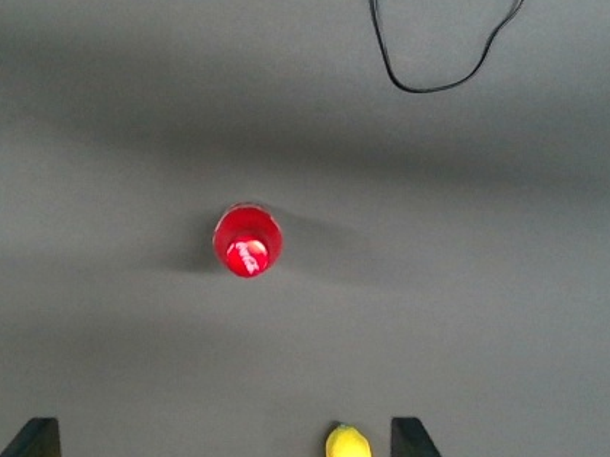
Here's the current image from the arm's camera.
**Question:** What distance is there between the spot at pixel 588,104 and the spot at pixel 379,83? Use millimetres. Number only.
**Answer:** 201

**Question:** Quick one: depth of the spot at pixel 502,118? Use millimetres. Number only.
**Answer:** 548

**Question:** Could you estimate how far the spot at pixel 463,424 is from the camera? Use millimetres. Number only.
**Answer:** 573

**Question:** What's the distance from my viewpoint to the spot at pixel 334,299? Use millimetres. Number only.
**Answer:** 547

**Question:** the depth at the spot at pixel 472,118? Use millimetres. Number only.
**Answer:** 545

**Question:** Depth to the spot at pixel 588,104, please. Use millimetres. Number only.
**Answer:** 556

